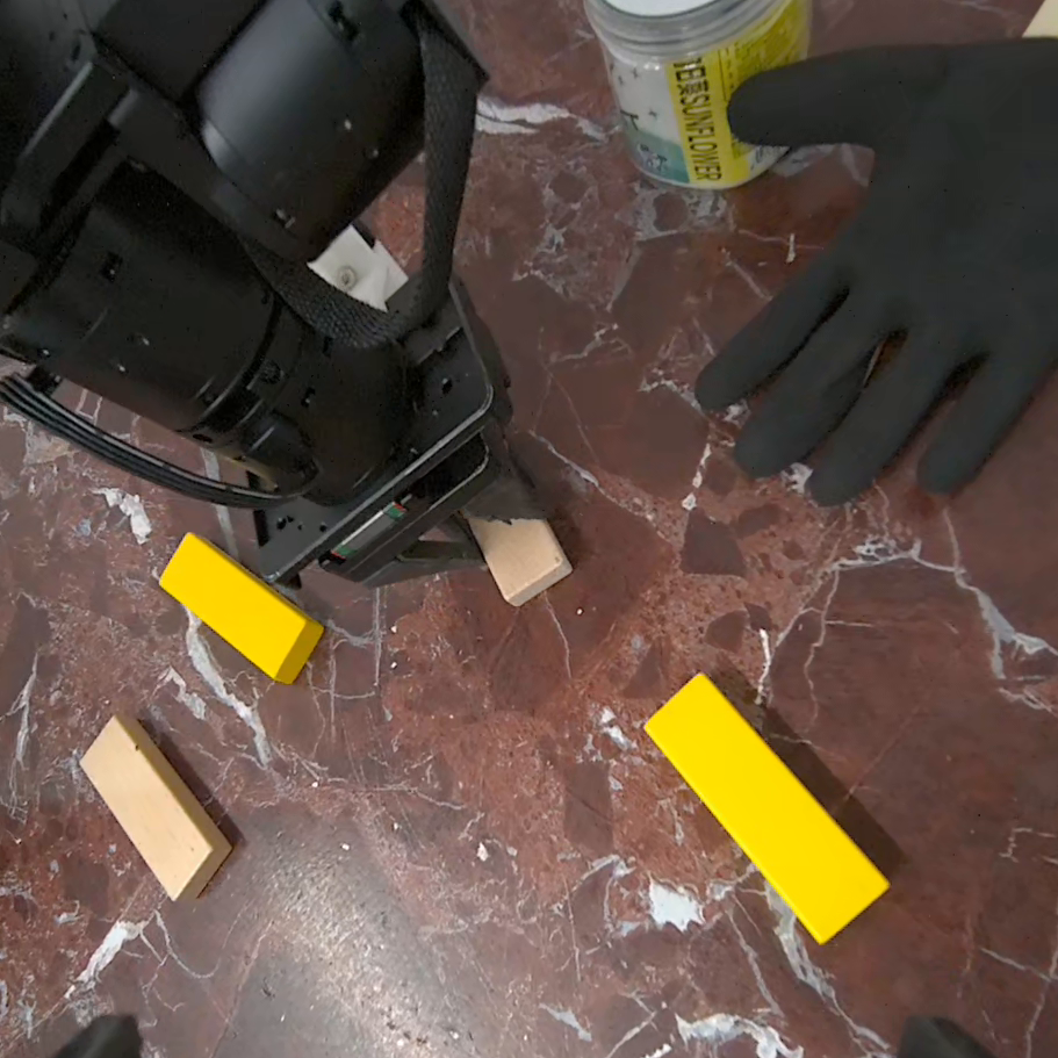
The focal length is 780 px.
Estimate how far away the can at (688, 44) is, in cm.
30.1
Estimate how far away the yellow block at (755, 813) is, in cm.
26.6
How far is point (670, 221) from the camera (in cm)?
35.9
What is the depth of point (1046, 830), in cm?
25.8
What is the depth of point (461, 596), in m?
0.351
